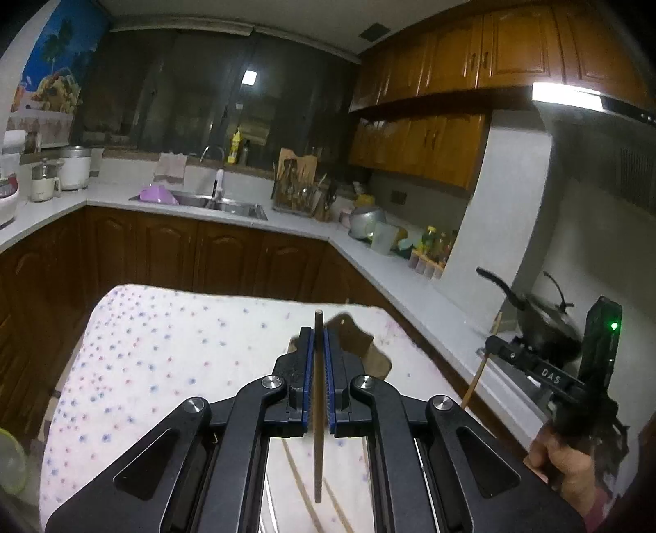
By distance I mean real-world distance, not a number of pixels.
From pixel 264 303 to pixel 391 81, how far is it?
1.50 m

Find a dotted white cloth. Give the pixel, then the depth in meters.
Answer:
[164, 349], 0.401 meters

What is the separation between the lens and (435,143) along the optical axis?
104.4cm

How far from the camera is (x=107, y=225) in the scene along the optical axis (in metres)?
1.00

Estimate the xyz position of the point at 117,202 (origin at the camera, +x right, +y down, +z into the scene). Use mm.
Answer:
(-1034, -352, 989)

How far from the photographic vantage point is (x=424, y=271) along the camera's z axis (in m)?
1.16

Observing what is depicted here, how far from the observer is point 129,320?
0.42m

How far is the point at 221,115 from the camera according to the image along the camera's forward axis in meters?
1.56

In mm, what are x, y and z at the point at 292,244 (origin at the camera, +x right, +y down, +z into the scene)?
(-129, -136, 1388)

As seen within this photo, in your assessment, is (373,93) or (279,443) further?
(373,93)

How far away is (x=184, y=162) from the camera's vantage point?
4.791 ft

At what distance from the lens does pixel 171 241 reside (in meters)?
1.17

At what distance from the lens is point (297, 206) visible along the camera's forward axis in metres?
1.70

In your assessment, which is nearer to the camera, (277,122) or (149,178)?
(149,178)

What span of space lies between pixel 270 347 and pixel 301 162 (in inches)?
54.29

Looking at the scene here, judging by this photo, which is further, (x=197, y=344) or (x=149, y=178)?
(x=149, y=178)

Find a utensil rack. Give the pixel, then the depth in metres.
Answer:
(304,193), 1.654 metres

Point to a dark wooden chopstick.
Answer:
[318, 406]

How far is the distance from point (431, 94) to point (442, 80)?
0.338ft

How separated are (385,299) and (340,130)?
1.59 m

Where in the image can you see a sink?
(222, 203)

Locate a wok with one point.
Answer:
[541,324]
